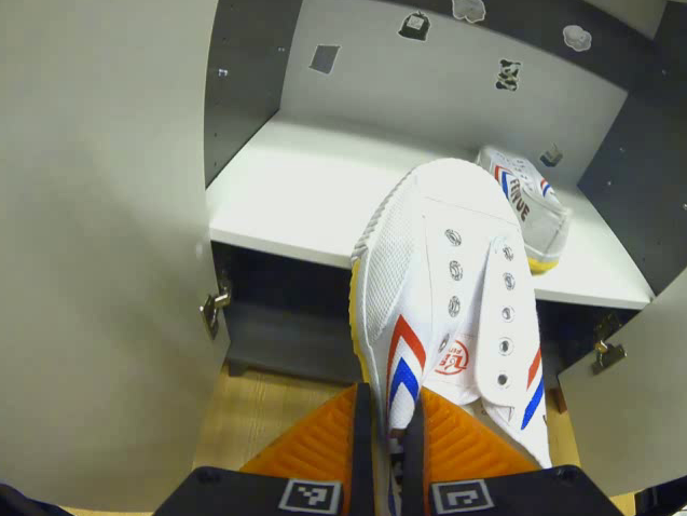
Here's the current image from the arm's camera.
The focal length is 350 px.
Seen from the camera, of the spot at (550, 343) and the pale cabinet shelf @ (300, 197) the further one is the spot at (550, 343).
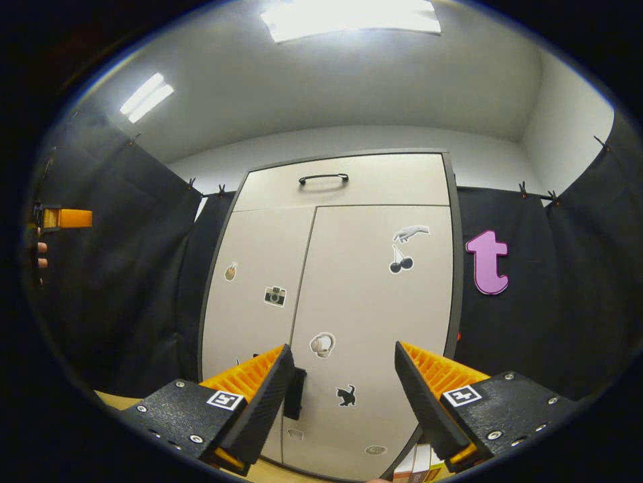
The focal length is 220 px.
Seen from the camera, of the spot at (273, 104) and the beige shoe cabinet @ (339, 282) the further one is the spot at (273, 104).
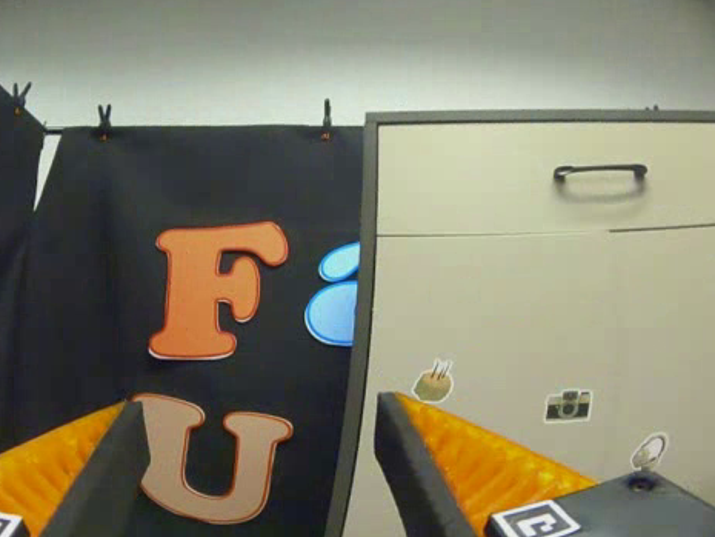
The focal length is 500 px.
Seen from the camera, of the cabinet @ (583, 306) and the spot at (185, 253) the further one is the spot at (185, 253).
